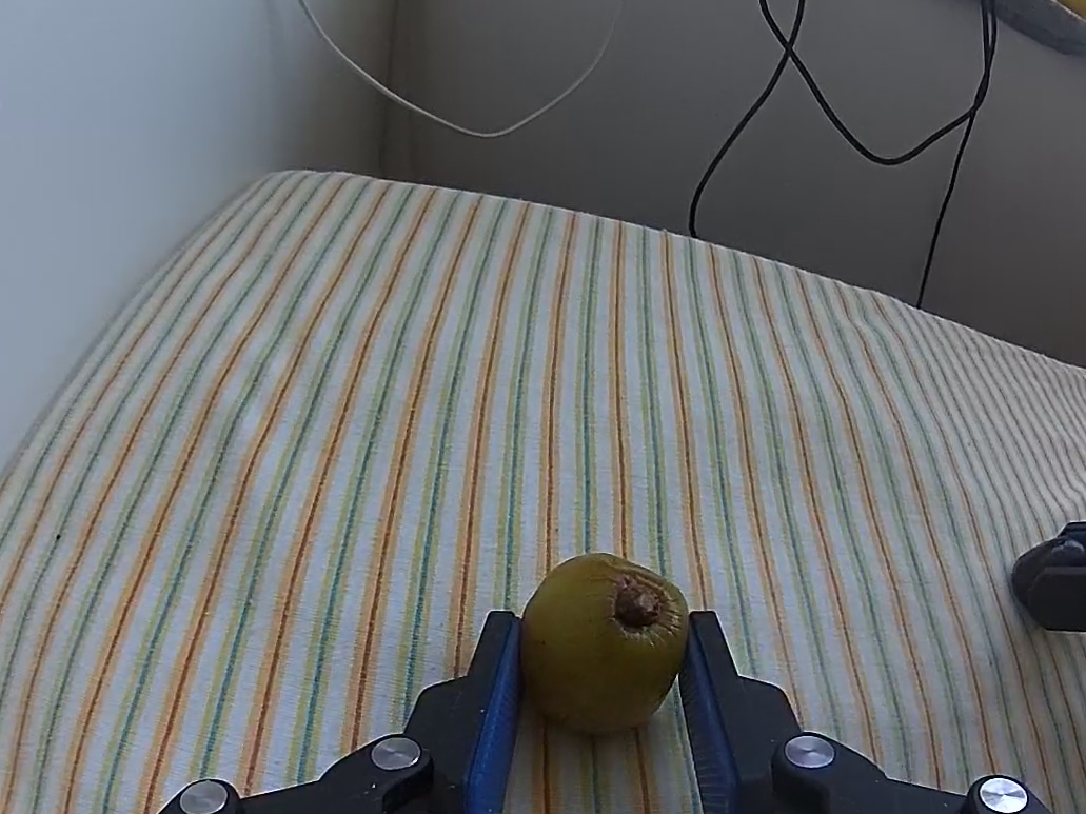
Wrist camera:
gripper opening for the green-brown round fruit (inches):
1.2
closer to camera (the green-brown round fruit vs the striped cloth):
green-brown round fruit
